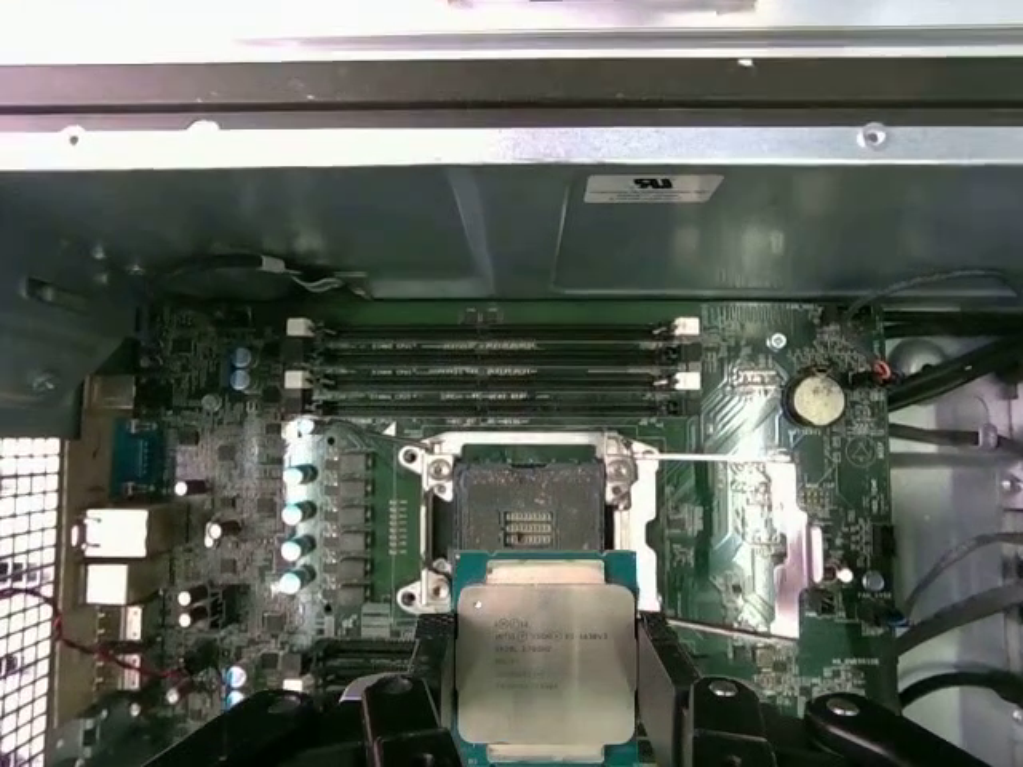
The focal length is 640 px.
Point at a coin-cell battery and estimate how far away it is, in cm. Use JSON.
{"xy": [817, 398], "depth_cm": 24.5}
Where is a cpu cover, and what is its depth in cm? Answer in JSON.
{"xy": [782, 529], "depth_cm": 20.7}
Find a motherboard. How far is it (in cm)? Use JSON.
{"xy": [208, 480], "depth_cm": 25.4}
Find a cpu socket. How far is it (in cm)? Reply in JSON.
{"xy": [518, 520], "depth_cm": 24.7}
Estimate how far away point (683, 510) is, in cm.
24.9
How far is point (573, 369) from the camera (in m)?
0.252
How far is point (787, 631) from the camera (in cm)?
20.4
